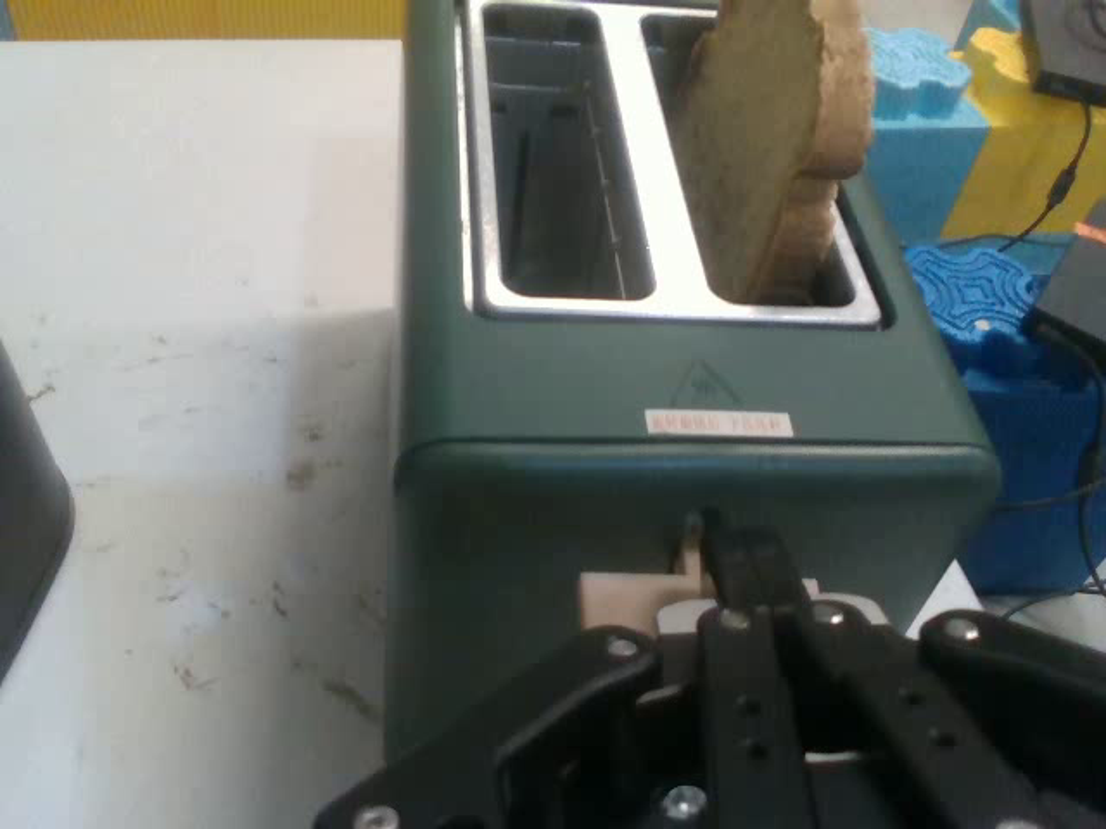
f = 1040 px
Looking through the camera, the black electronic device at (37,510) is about 12.9 in away.
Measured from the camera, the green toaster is 8.5 in away.
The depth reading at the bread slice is 10.4 in.
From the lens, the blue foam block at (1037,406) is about 33.1 in away.
